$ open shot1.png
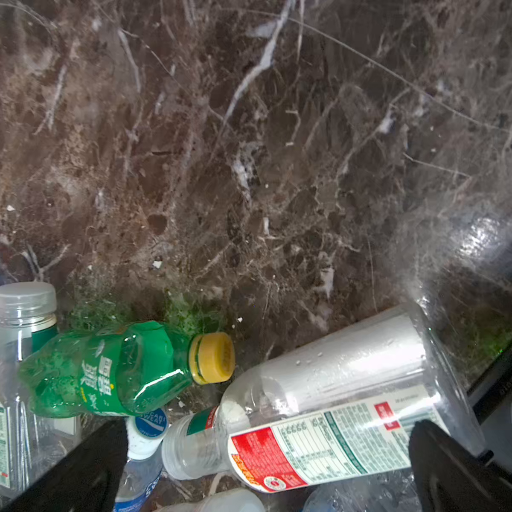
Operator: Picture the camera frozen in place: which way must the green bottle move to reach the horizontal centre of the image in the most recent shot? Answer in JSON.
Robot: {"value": "right"}
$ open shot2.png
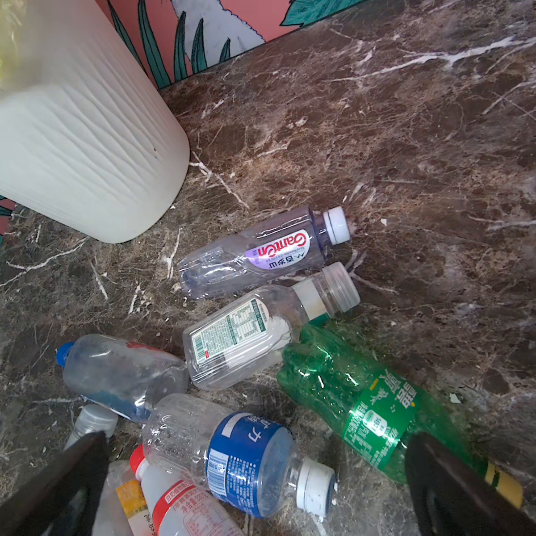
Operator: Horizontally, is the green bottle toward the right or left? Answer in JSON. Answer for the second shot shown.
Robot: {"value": "right"}
